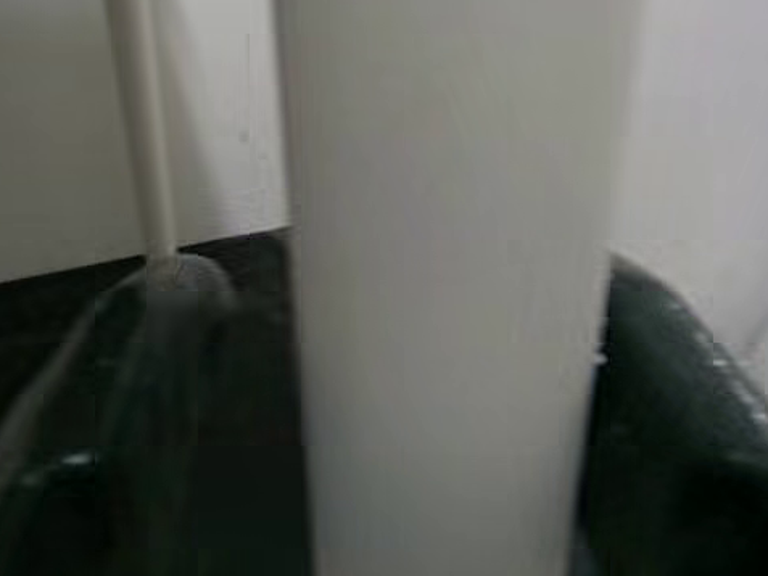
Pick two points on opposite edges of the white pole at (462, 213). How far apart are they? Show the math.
Actual size ≈ 2.9 cm
Edge pixels: (293, 213), (606, 213)
Size in pixels = 606 - 293 = 313 px
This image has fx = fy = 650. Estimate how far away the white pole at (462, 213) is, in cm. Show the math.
Depth = focal length · actual size / size in pixels = 650 · 2.9 / 313 = 6.0 cm
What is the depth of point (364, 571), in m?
0.075
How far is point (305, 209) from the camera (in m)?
0.063
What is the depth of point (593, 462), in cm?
6.7
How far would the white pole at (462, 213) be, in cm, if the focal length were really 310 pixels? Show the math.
Depth = focal length · actual size / size in pixels = 310 · 2.9 / 313 = 2.9 cm
